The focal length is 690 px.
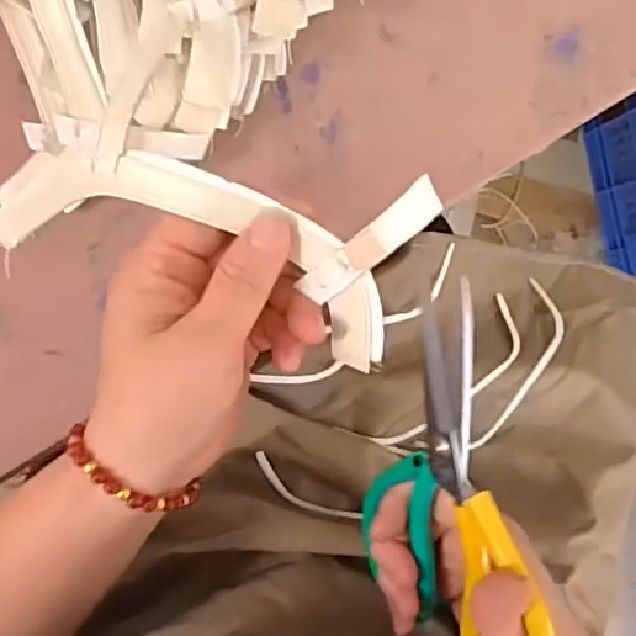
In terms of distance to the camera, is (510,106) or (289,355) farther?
(510,106)

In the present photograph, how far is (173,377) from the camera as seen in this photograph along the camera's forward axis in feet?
0.84

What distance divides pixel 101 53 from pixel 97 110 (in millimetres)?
25

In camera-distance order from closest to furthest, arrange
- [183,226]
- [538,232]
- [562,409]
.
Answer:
[183,226], [562,409], [538,232]

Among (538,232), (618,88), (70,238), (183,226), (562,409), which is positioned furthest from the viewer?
(538,232)

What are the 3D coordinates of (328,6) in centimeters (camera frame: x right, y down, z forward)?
(0.6, -16.4, 36.9)

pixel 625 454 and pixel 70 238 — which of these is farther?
pixel 625 454

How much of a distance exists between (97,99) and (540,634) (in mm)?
300

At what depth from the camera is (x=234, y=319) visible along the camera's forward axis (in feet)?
0.85

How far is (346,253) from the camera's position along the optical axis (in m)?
0.26

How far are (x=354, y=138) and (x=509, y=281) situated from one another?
0.615 ft

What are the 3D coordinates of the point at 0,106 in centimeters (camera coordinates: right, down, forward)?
(-15.9, -10.6, 35.7)

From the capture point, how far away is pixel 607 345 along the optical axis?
495 millimetres

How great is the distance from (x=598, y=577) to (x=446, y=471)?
0.909 ft

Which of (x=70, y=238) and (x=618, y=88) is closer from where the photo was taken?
(x=70, y=238)

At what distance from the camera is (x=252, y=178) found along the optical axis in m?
0.36

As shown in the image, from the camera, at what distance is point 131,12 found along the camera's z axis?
12.96 inches

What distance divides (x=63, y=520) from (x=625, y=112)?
97.6 centimetres

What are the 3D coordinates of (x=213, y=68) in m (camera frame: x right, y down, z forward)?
(-0.049, -0.118, 0.334)

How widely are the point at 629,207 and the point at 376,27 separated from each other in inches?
31.97

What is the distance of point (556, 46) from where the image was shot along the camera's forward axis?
0.38m

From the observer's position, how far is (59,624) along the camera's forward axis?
0.29 m

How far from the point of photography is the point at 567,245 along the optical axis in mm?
1123
